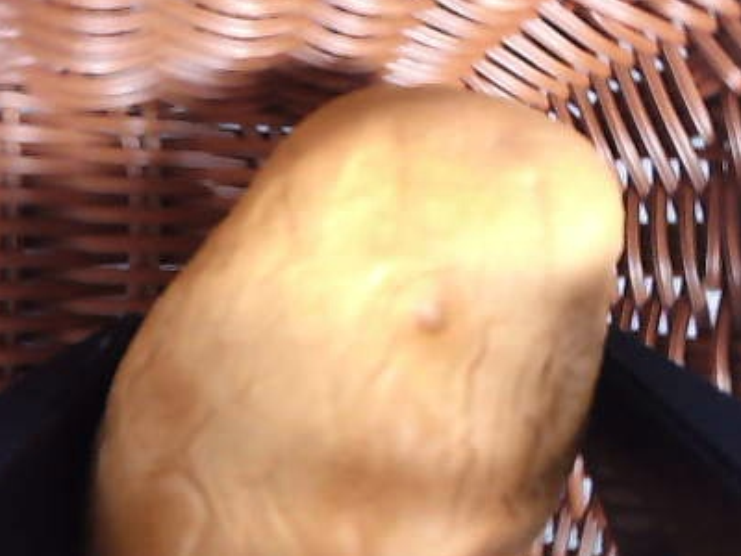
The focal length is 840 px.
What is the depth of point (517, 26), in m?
0.157
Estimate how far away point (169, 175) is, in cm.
16.1
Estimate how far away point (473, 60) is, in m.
0.160
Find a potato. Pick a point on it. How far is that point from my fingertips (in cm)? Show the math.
Where the fingertips would meet: pixel (350, 338), depth ≈ 13.3 cm
Potato: pixel (365, 362), depth ≈ 9.0 cm
Ahead = object depth - fingertip depth = 9.0 - 13.3 = -4.3 cm
Right of the fingertips ≈ 0.2 cm
Down from the fingertips ≈ -0.6 cm
Total distance = sqrt(ahead^2 + right^2 + down^2) = sqrt((-4.3)^2 + 0.2^2 + (-0.6)^2) = 4.3 cm
